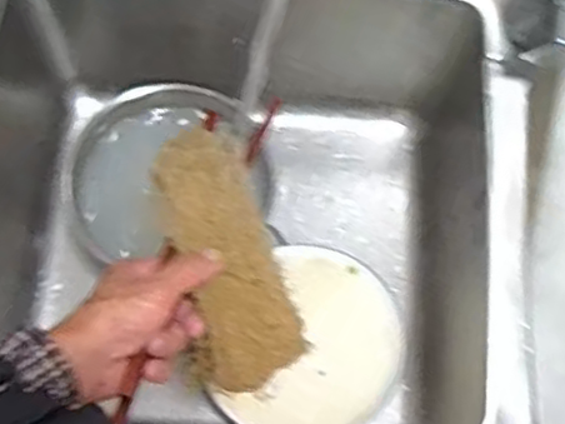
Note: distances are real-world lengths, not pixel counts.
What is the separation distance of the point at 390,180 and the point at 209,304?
39.6 centimetres

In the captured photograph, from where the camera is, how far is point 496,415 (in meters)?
0.543

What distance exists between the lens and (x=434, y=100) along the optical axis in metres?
0.784

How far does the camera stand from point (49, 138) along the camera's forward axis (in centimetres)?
78.8

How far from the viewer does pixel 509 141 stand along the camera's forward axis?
2.019 ft

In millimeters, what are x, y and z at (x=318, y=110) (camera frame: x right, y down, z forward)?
(38, -106, 854)

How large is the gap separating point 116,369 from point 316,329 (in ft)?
0.976

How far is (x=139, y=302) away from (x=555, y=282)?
391 millimetres

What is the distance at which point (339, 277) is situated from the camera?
0.722 metres

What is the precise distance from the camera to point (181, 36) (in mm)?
823

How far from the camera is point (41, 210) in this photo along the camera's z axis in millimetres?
800

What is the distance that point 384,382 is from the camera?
0.686 metres

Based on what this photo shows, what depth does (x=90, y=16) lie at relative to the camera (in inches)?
31.97

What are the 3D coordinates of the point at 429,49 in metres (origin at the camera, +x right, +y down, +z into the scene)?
(0.135, -0.149, 0.745)

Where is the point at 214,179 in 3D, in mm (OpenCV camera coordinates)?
(-43, -19, 499)
